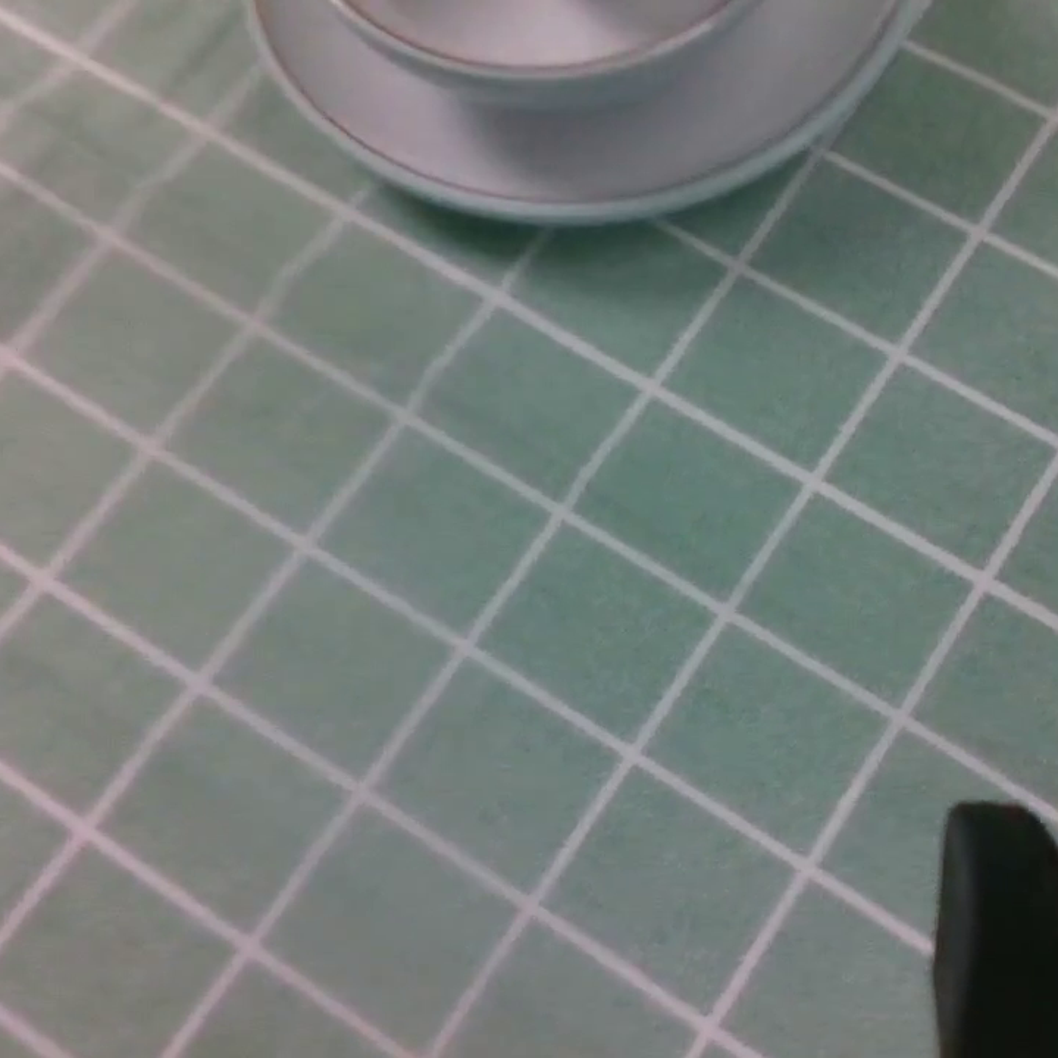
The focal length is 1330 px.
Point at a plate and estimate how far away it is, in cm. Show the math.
Position in the image: (600, 163)
Edges: (306, 111), (848, 111)
Size in pixels = 848 − 306 = 542 px
Actual size ≈ 13.8 cm
Distance = focal length × actual size / size in pixels = 1330 × 13.8 / 542 = 33.9 cm
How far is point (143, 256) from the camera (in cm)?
35.0
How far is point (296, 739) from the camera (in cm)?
31.2
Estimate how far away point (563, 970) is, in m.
0.30
